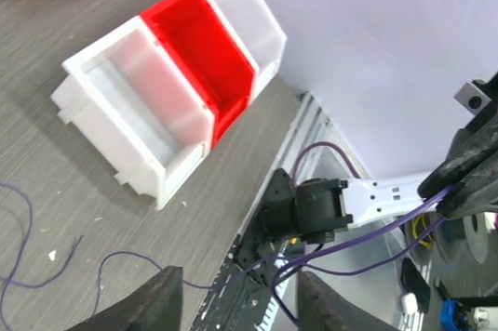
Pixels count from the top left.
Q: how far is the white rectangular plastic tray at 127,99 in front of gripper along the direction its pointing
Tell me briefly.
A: 36.4 centimeters or so.
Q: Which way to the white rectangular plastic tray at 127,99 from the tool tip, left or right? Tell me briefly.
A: Left.
